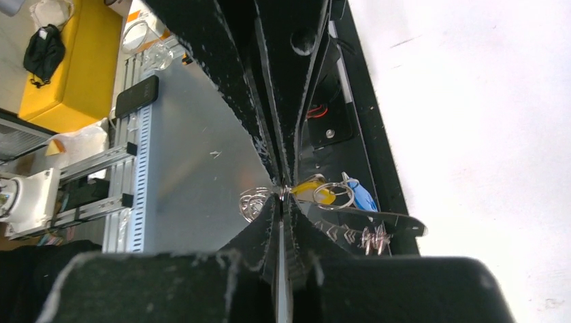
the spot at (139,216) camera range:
24.4 inches
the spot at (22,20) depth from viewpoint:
80.8 inches
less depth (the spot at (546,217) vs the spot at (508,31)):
The spot at (546,217)
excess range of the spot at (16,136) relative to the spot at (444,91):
70.6 inches
